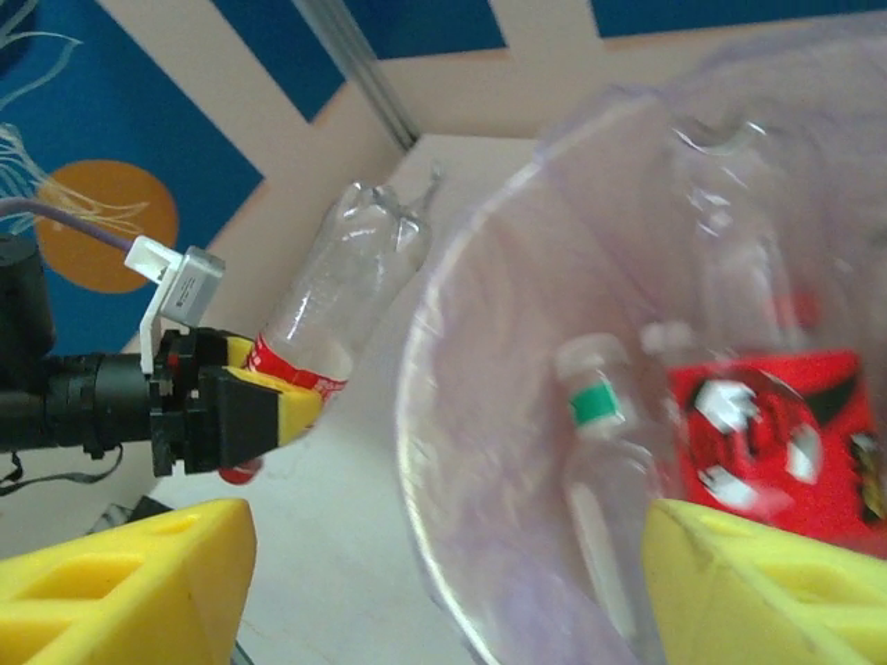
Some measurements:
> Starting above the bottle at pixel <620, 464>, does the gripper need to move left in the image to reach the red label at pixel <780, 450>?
no
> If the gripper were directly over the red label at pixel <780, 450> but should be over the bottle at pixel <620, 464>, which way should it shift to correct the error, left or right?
left
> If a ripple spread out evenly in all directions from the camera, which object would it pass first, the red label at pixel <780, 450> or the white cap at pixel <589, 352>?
the red label
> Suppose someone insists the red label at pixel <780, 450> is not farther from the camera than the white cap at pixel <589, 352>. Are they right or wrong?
right
